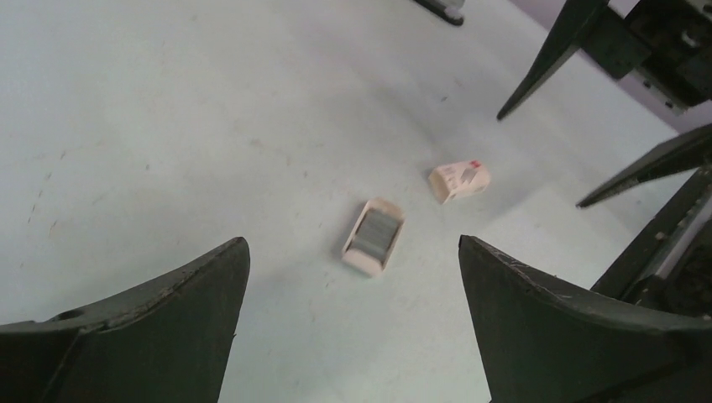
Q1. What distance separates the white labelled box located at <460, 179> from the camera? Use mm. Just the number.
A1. 332

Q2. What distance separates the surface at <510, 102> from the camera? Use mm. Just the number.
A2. 269

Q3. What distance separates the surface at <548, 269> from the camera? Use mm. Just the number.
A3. 326

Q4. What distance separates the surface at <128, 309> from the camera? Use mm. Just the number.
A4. 78

